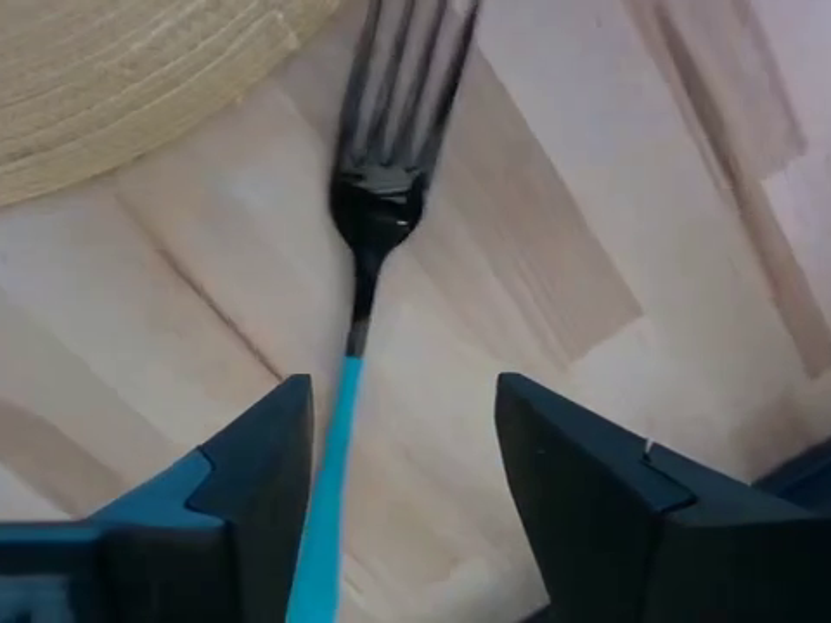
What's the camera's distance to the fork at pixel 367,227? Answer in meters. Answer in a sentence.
The depth is 0.151 meters.
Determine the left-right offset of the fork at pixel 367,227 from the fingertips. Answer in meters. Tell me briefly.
0.010 meters left, approximately.
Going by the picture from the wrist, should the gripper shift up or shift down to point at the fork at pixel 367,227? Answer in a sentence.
Shift up.
